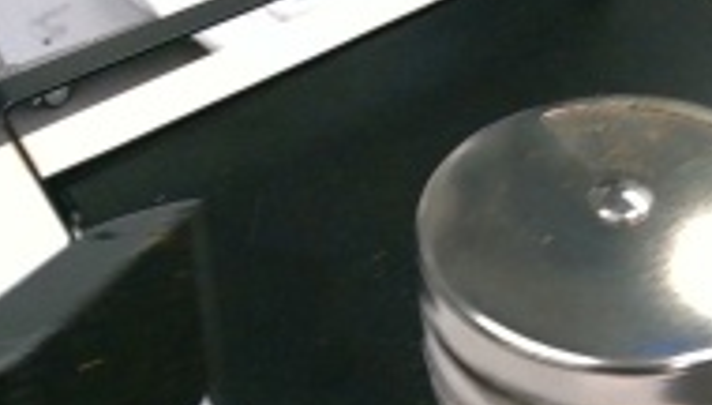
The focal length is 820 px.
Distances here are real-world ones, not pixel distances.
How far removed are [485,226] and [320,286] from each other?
11.7 cm

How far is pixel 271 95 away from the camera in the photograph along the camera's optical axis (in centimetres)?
25.8

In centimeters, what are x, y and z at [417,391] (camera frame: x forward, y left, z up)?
(16.3, -1.3, -3.8)

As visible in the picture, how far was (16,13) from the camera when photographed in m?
1.785

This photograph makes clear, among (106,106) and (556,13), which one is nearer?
(556,13)

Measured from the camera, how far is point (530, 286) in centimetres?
7.1

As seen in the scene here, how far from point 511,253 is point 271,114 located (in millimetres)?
182

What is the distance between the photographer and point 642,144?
3.27 inches

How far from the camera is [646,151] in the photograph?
0.269 ft

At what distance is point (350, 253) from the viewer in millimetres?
199

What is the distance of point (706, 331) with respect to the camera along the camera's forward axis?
0.207ft

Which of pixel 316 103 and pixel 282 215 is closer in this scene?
pixel 282 215

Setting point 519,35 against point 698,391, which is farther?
point 519,35

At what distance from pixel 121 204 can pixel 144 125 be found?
0.354m

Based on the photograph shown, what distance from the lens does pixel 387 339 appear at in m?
0.176

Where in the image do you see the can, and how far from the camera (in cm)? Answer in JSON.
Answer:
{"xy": [623, 339], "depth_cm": 6.4}

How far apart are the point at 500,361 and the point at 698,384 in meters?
0.017

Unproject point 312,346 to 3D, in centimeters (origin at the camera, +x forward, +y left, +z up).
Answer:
(17.9, 0.8, -3.1)
